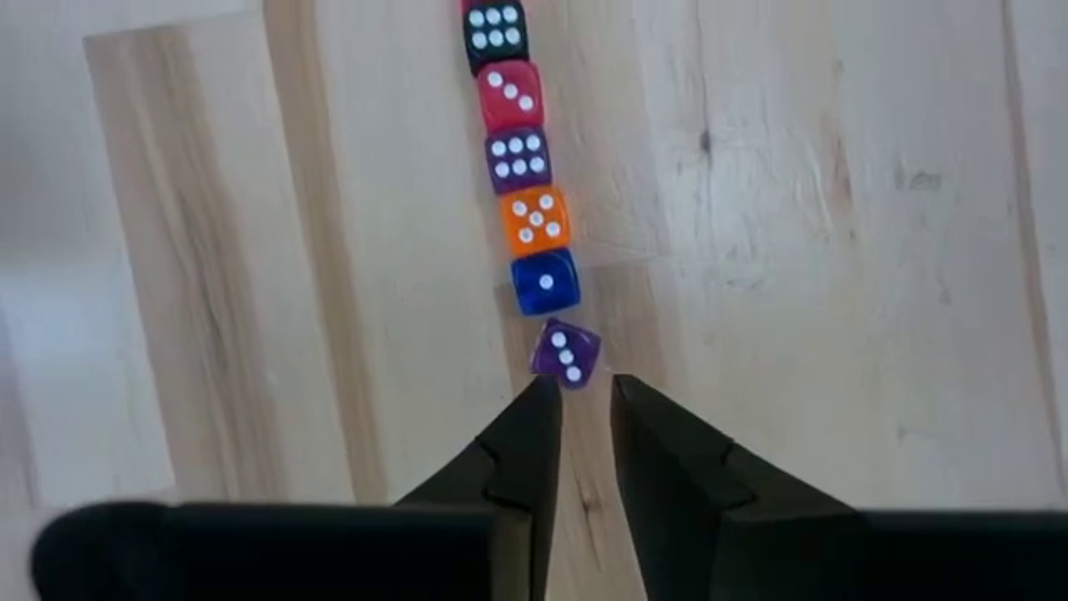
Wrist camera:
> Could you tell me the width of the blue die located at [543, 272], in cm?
Best guess: 1.4 centimeters.
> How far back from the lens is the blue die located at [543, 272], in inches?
About 4.7 inches from the camera.
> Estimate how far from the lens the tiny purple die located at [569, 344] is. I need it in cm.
12.2 centimeters.
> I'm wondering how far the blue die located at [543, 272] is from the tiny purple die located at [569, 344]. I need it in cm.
approx 1.7 centimeters
